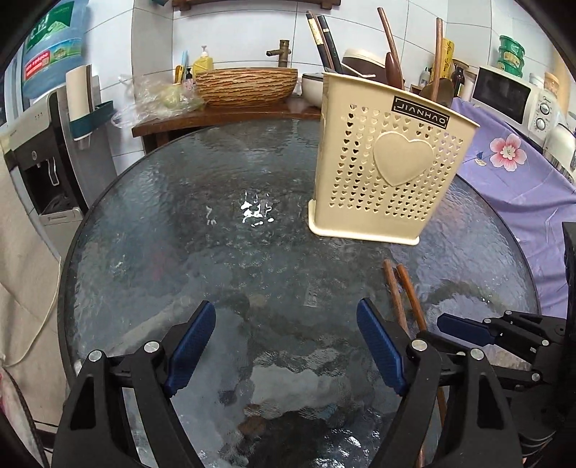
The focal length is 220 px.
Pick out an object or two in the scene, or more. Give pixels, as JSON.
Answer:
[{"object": "round textured-glass tabletop", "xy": [179, 252]}]

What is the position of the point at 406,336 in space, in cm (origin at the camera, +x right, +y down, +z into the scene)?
(5.1, 4.0, 7.8)

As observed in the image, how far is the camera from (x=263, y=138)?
0.43m

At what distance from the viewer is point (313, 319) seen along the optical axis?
0.16 m

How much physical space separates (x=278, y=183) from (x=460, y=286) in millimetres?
270

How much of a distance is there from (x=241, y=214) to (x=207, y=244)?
0.06 metres

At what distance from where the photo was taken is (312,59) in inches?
31.46

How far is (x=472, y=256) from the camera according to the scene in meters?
0.22

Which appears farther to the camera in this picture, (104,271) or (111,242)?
(111,242)

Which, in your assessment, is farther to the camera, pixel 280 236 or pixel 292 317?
pixel 280 236

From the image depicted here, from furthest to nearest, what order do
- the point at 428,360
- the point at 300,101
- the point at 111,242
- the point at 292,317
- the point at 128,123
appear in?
the point at 300,101 → the point at 128,123 → the point at 111,242 → the point at 292,317 → the point at 428,360

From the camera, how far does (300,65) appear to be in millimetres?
821

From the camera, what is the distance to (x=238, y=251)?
20.7 centimetres

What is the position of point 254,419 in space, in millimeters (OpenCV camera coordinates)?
(-21, 114, 107)

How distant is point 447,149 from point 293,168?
0.770ft

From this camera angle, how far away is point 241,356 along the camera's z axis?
0.14 m

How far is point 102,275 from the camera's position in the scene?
0.17 m

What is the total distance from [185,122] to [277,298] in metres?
0.67
